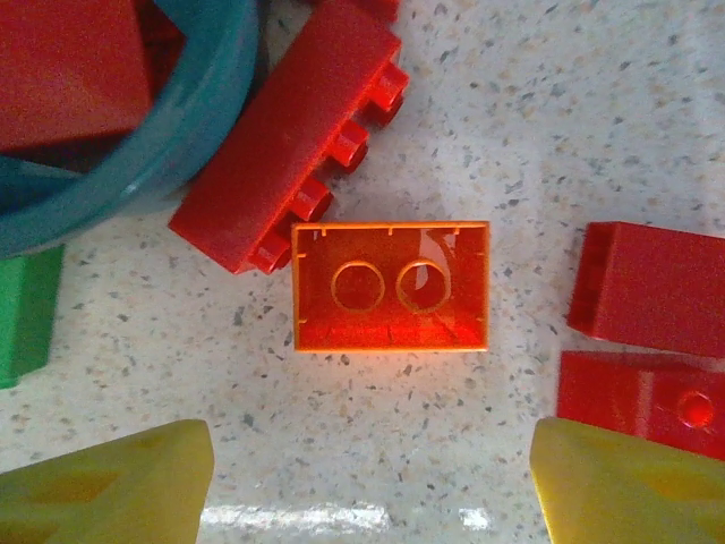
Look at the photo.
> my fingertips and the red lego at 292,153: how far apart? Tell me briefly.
About 6.4 centimeters from the red lego at 292,153.
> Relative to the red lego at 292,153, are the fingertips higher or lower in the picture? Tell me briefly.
In the picture, the fingertips appear lower than the red lego at 292,153.
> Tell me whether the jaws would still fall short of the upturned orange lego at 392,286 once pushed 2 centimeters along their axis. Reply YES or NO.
YES
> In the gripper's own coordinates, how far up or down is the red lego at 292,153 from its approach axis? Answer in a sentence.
The up/down offset of the red lego at 292,153 from the tool axis, in the gripper frame, is 5.3 centimeters up.
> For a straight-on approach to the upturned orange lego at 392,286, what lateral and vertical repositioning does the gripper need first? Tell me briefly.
Roughly 0.6 centimeters to the right and 2.0 centimeters up.
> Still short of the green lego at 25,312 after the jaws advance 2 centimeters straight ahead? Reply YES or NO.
YES
